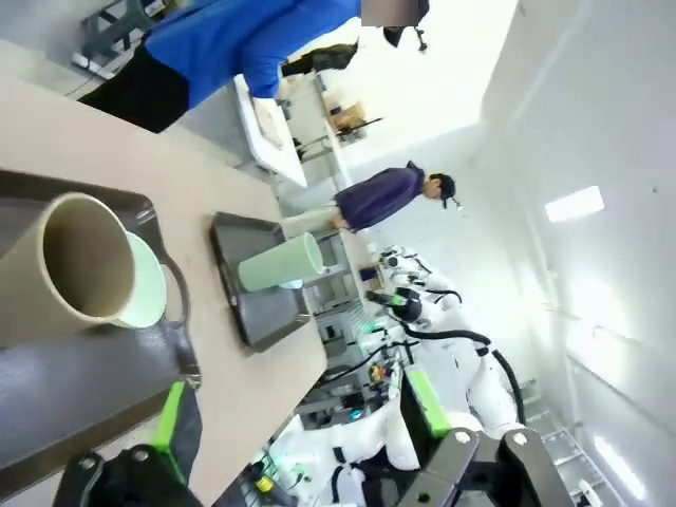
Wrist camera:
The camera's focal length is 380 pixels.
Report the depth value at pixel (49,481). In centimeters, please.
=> About 23.8 centimeters from the camera.
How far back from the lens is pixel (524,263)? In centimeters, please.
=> Maybe 412.7 centimeters.
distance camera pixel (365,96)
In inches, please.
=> 175.7 inches.
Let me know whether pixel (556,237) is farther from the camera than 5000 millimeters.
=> no
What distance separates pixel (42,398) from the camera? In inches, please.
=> Its depth is about 10.6 inches.
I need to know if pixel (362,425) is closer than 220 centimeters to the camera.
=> yes
